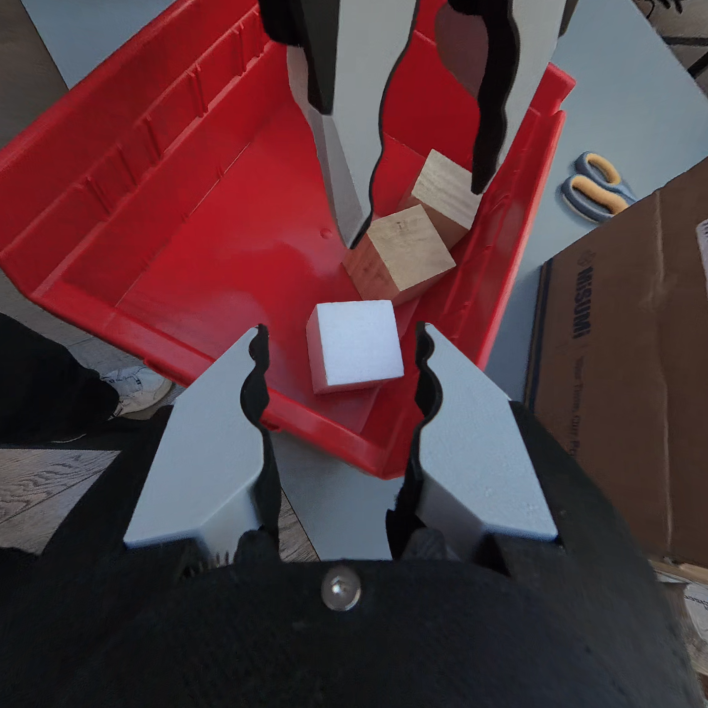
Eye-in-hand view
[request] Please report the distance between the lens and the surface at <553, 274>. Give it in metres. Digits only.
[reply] 0.298
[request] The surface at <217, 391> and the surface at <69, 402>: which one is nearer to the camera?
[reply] surface at <217, 391>
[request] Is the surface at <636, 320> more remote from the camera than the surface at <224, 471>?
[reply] yes
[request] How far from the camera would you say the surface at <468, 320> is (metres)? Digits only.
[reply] 0.183
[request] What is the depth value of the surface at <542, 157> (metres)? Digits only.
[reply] 0.211
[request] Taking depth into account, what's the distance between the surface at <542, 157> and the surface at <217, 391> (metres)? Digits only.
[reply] 0.236
